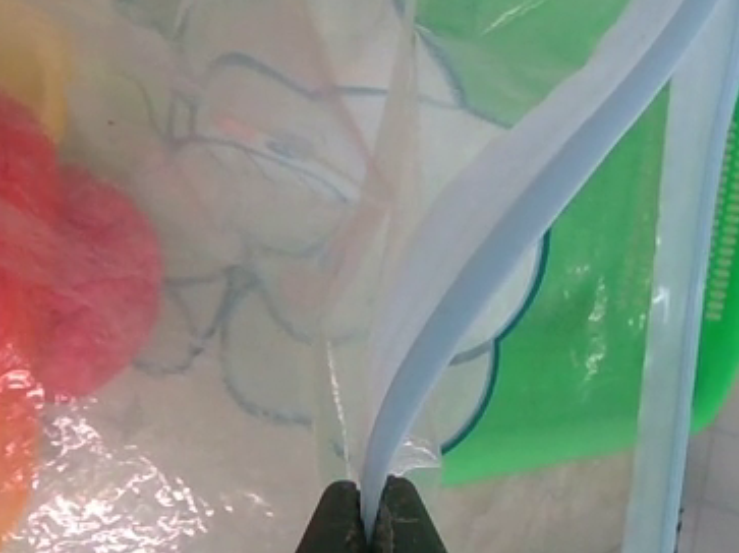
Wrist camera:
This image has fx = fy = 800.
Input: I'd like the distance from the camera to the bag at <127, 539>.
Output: The camera is 33.5 centimetres from the bag at <127, 539>.
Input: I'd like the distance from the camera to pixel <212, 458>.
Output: The camera is 35.6 centimetres from pixel <212, 458>.
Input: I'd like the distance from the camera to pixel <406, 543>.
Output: The camera is 7.6 centimetres from pixel <406, 543>.
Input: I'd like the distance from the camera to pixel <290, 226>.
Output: The camera is 34.5 centimetres from pixel <290, 226>.
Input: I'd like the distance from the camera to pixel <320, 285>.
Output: The camera is 35.5 centimetres from pixel <320, 285>.
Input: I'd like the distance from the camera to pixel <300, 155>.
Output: The camera is 34.2 centimetres from pixel <300, 155>.
